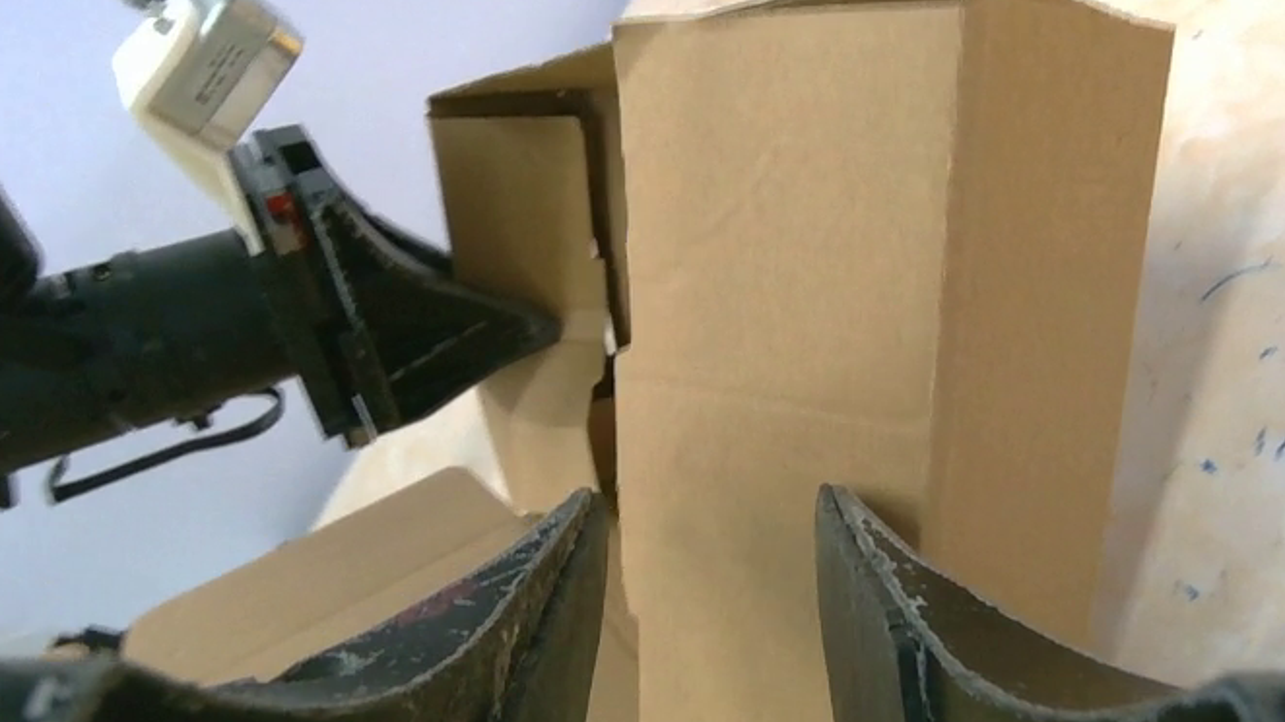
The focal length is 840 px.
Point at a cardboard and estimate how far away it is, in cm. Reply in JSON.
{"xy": [889, 129], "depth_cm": 12.9}
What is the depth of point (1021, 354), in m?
0.150
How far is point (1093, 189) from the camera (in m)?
0.157
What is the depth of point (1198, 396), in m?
0.232
